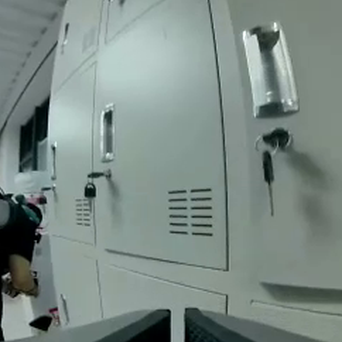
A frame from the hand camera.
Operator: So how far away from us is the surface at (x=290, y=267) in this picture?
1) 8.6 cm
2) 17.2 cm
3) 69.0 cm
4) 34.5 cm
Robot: 2
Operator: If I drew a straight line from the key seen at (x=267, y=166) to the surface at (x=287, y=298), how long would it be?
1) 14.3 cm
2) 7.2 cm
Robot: 1
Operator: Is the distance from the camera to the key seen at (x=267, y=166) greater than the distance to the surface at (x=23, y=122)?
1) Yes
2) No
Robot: 2
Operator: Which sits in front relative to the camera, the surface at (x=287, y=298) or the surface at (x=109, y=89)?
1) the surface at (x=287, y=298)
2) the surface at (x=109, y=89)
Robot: 1
